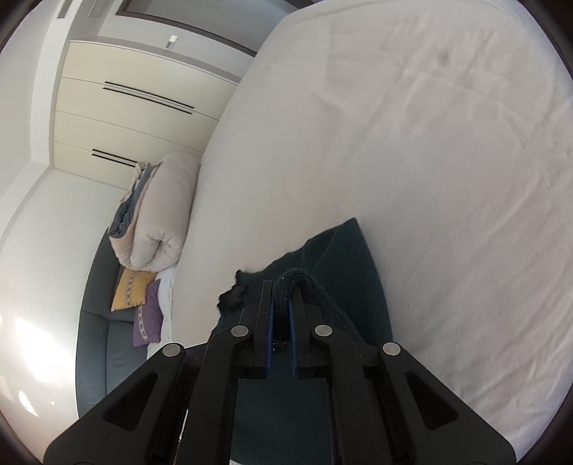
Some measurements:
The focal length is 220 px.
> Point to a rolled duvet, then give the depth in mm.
(161, 214), 1189 mm
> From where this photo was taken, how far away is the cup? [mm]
I can't spot any cup.
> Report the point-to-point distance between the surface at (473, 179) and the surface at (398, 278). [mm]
That's roughly 120 mm.
